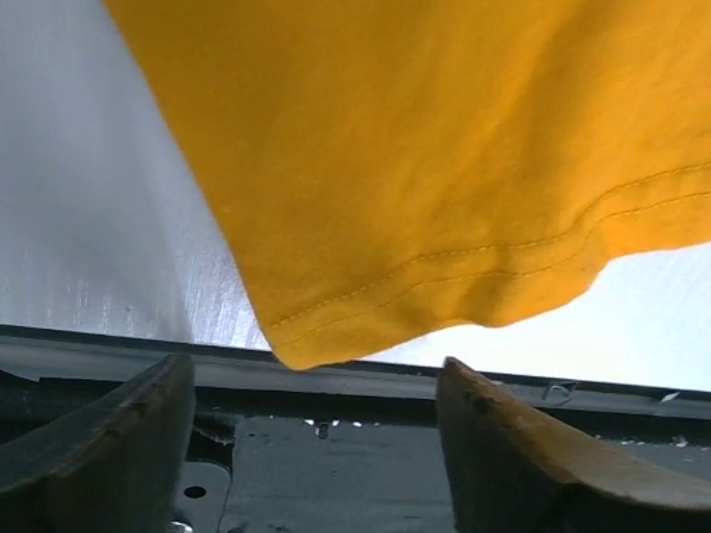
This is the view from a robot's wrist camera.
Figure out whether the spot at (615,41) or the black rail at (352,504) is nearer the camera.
The spot at (615,41).
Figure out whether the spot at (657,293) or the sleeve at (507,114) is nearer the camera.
The sleeve at (507,114).
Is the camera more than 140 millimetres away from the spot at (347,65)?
No.
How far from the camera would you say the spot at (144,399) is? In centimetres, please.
10.8 centimetres.
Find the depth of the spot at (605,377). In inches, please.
7.3 inches.
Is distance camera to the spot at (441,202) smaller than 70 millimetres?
No.
